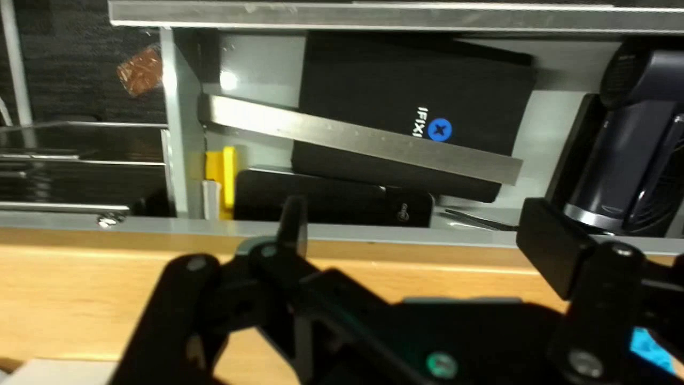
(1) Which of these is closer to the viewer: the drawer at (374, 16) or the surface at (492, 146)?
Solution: The drawer at (374, 16)
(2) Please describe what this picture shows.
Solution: A black gripper is seen from above near a wooden edge and an open grey drawer that holds a metal ruler, a black iFixit item, a dark rectangular object and other dark items.
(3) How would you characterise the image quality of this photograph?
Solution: The image is somewhat soft and grainy, with bright reflections on the metal surfaces.
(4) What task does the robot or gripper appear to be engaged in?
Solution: Possibly reaching into an open drawer
